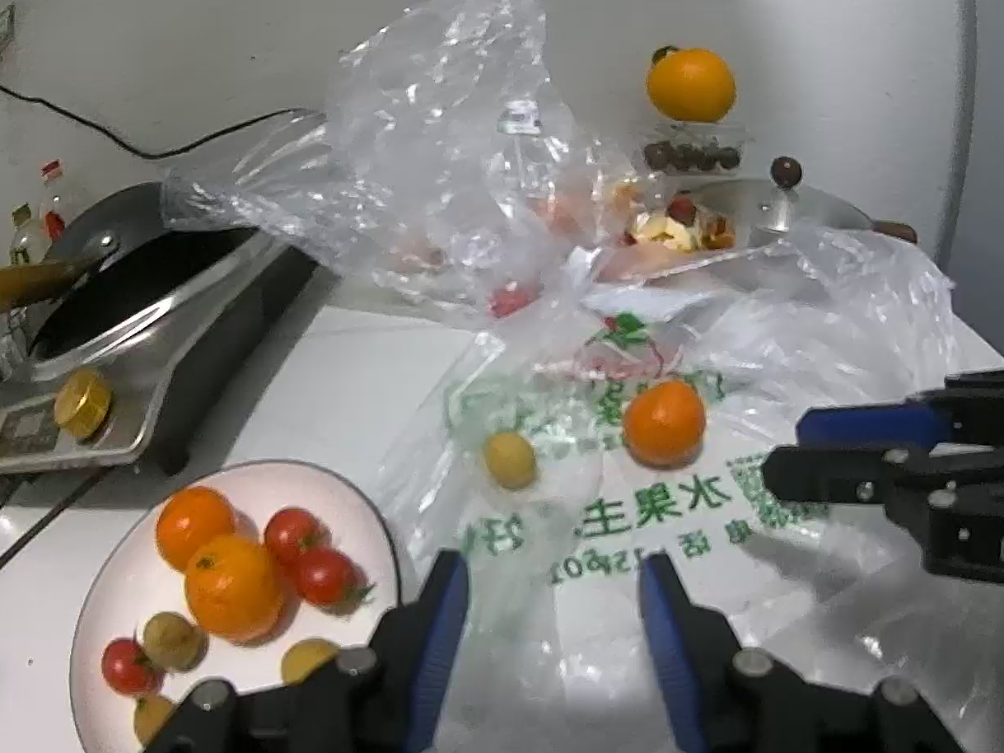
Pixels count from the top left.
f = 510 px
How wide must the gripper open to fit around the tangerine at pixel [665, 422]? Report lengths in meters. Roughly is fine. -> 0.04
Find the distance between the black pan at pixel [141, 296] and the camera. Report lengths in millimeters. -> 289
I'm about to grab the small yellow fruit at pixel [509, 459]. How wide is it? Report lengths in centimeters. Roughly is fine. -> 2
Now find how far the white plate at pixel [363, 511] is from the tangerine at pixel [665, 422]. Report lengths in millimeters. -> 139
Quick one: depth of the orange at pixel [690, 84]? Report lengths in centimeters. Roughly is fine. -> 41
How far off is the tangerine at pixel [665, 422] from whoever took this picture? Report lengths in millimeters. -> 228
